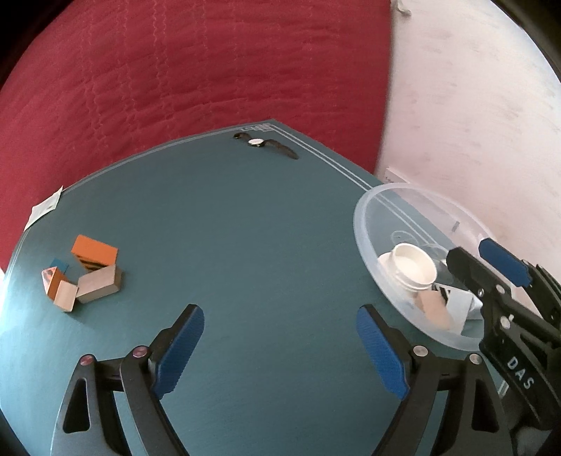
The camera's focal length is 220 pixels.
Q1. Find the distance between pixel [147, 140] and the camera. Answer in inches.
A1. Pixel [147, 140] sits about 17.1 inches away.

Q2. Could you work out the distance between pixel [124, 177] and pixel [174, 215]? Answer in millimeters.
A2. Somewhere around 226 millimeters.

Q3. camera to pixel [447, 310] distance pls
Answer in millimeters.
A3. Maybe 142 millimeters.

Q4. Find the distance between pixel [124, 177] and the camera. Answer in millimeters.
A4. 340 millimeters, roughly.

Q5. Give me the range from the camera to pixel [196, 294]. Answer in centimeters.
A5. 17.6 centimeters or so.

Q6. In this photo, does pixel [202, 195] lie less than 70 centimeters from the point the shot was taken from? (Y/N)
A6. Y

